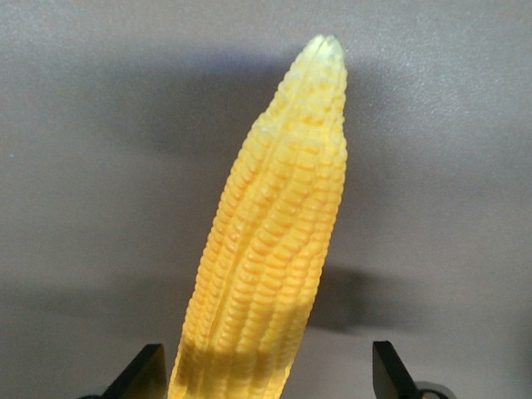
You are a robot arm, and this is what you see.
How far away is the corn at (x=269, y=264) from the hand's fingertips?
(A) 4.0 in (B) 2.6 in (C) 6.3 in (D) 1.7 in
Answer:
(B) 2.6 in
